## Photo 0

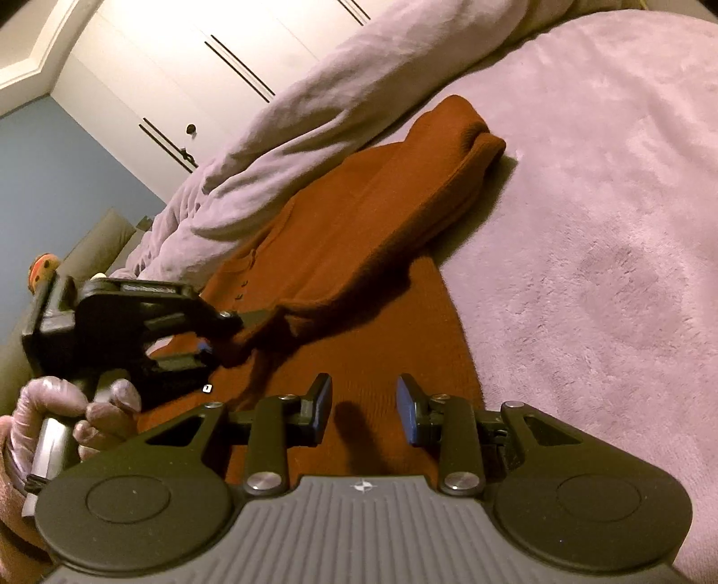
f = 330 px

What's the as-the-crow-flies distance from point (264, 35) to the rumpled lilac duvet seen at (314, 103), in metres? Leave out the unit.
1.889
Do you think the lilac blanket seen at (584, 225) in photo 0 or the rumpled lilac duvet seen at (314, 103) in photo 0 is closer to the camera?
lilac blanket
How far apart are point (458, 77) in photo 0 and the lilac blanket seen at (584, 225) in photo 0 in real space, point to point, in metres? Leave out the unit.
0.368
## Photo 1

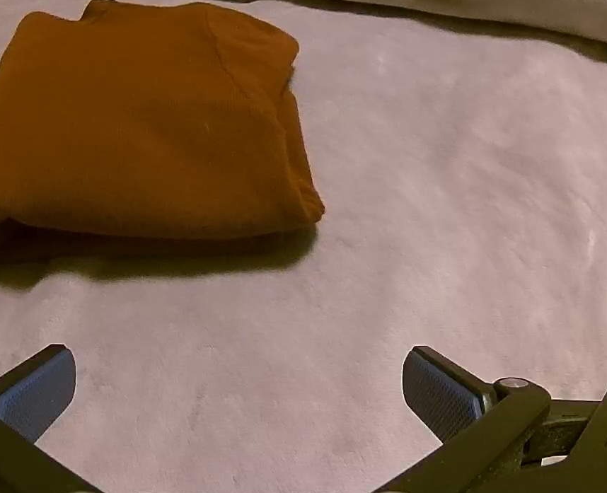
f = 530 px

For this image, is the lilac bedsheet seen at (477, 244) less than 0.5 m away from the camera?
Yes
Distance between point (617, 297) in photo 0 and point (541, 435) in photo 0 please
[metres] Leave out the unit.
0.072
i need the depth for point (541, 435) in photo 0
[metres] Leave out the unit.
0.074
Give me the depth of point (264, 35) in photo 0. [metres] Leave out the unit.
1.543
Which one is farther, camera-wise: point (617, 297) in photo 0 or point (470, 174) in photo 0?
point (470, 174) in photo 0
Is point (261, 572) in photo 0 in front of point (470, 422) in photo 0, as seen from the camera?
Yes
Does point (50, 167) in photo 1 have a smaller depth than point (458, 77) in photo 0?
Yes
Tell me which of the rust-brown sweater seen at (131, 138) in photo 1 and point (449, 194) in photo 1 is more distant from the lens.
point (449, 194) in photo 1
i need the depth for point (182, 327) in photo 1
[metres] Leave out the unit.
0.279
